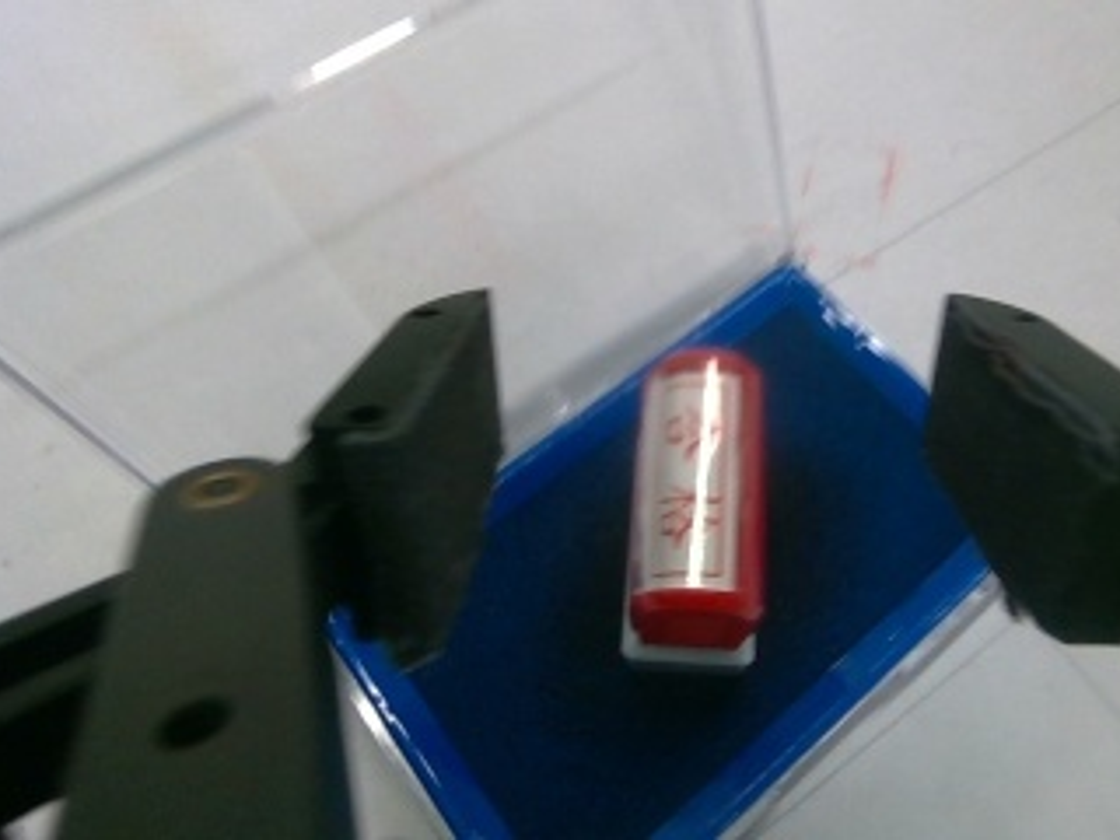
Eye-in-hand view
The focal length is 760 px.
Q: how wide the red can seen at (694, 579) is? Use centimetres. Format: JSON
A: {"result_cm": 2.3}
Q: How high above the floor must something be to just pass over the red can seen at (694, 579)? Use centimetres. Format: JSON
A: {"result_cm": 4.0}
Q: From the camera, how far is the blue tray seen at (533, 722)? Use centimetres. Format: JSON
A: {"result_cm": 14.5}
